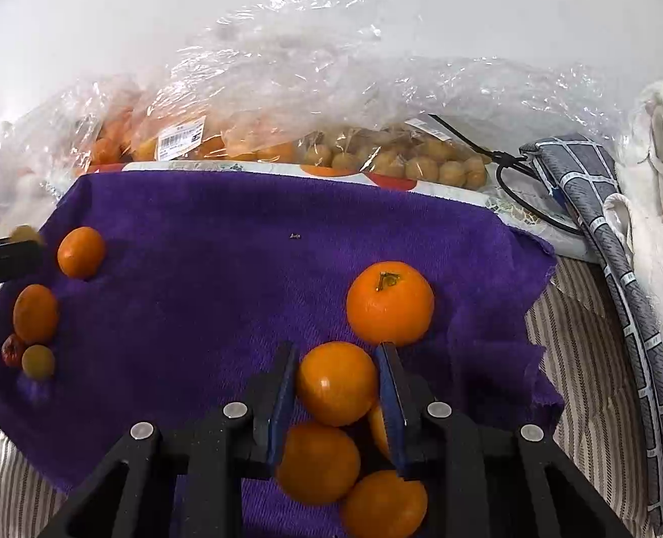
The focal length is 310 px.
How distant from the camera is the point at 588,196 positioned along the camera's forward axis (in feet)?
0.515

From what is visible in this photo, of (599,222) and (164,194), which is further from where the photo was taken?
(164,194)

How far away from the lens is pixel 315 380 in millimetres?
100

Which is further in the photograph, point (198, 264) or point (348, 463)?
point (198, 264)

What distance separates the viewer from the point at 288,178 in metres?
0.188

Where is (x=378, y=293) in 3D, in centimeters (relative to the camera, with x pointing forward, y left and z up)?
(13.4, -2.1, -1.1)

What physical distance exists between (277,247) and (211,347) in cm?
7.5

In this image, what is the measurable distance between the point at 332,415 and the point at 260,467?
0.038 metres

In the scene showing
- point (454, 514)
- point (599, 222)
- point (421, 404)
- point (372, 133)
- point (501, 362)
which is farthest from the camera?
point (372, 133)

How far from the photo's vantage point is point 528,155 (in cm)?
21.7

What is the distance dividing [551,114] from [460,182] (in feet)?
0.323

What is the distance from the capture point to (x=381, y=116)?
22.1 cm

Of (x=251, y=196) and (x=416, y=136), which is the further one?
(x=416, y=136)

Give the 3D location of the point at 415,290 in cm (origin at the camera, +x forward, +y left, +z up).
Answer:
(13.4, -3.7, -0.9)

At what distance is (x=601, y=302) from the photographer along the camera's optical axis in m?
0.172

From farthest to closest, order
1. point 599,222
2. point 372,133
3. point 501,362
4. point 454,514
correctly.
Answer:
point 372,133
point 599,222
point 501,362
point 454,514

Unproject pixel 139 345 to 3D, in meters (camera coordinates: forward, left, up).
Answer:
(0.148, 0.108, -0.043)

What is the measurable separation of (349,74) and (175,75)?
0.180 metres

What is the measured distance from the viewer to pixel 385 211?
7.13 inches

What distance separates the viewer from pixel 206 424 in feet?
0.229

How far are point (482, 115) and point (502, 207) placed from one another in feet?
0.236

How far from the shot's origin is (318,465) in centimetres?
8.9

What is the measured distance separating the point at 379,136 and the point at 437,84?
6.5cm
